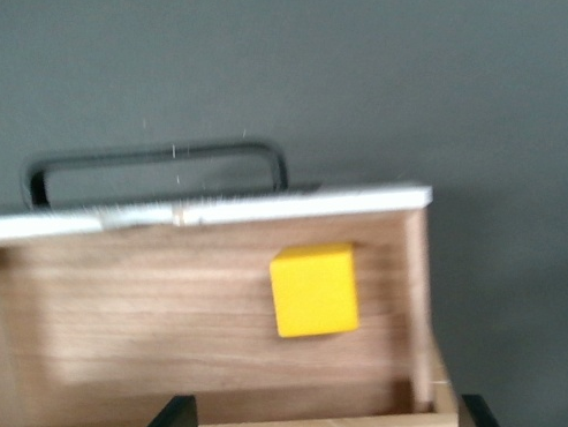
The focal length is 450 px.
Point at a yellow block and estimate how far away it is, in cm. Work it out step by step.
Position in the image: (313, 277)
Edge pixels: (273, 293), (354, 286)
Size in pixels = √((354 - 273)² + (293 - 286)²) = 81 px
True size ≈ 4.9 cm
Distance = focal length × true size / size in pixels = 450 × 4.9 / 81 = 27.2 cm
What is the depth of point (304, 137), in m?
0.411
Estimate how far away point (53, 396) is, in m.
0.334
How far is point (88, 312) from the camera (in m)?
0.321
